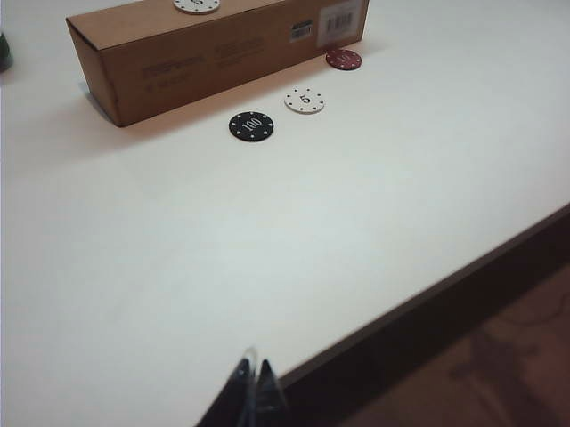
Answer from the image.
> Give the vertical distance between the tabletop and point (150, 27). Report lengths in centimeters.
Relative to the tabletop, the height of point (150, 27) is 6.7 cm.
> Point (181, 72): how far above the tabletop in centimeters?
Point (181, 72) is 3.1 cm above the tabletop.
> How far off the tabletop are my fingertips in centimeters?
The tool tip's height over the tabletop is 12.4 cm.
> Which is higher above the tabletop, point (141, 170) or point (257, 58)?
The one that's higher is point (257, 58).
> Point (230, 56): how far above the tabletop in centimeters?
Measured up from the tabletop, point (230, 56) is at 3.1 cm.
